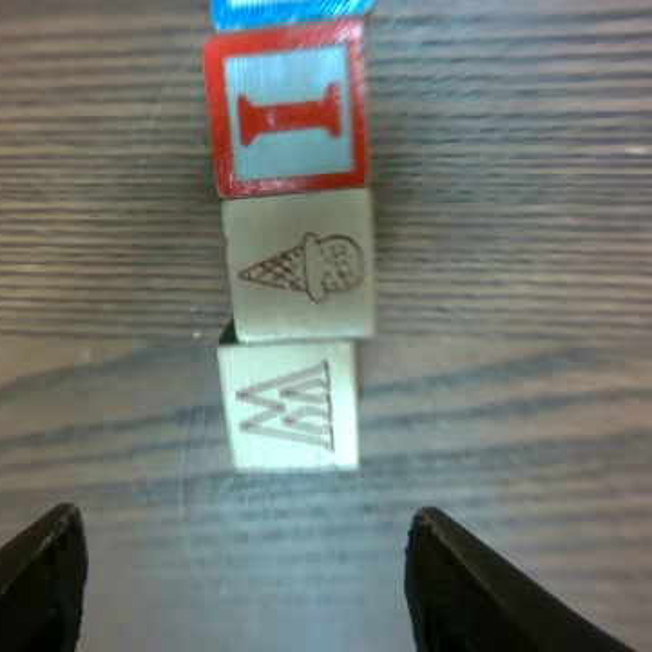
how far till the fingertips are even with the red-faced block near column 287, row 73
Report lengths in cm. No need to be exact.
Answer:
5 cm
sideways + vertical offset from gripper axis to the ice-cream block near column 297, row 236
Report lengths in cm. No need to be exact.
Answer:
right: 1 cm, then up: 4 cm
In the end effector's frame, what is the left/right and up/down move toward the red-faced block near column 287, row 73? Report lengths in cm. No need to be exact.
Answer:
right: 1 cm, then up: 7 cm
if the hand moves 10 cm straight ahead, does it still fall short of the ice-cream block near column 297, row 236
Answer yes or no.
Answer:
no
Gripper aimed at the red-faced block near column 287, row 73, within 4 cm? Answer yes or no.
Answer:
no
